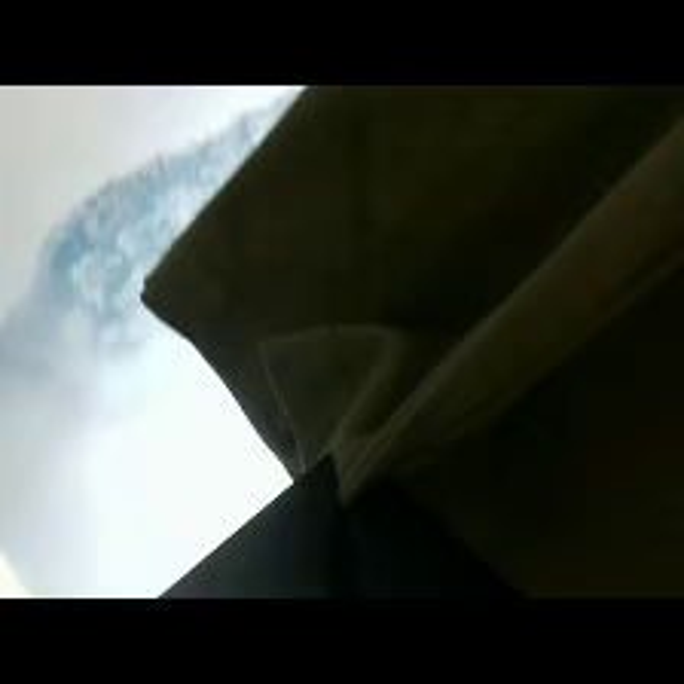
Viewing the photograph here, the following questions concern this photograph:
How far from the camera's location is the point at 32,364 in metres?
0.292

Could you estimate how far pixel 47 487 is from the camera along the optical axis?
0.289 meters

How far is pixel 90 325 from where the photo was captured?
28.4 cm

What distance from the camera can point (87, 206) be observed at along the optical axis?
28.6 cm

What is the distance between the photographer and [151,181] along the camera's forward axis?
27.4 cm

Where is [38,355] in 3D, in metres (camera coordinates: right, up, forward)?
(-0.111, -0.001, 0.291)

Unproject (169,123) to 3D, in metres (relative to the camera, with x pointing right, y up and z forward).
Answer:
(-0.055, 0.085, 0.271)

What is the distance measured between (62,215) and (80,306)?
3.8 centimetres

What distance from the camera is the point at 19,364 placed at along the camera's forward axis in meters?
0.295

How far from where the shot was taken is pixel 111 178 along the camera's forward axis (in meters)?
0.282

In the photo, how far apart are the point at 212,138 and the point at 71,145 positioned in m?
0.064

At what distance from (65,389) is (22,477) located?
0.041m

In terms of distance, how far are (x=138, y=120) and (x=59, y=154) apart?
0.037 metres

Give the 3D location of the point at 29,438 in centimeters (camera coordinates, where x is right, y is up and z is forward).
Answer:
(-11.5, -3.3, 29.1)

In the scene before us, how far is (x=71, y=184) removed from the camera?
285 mm

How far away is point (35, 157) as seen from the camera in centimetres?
29.4
